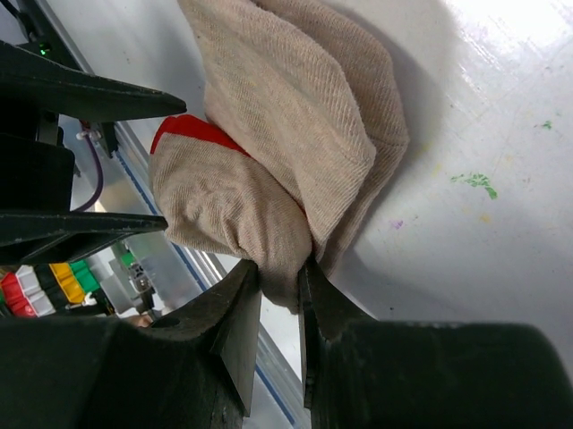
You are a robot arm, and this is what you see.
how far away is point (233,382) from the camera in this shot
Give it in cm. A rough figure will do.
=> ~8 cm.
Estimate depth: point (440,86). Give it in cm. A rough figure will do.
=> ~7 cm.
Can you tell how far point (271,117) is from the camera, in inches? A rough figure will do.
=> ~4 in.
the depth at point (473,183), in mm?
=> ~79 mm.
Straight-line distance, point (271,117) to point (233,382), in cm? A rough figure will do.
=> ~7 cm.
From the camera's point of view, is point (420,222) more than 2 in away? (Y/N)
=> Y.
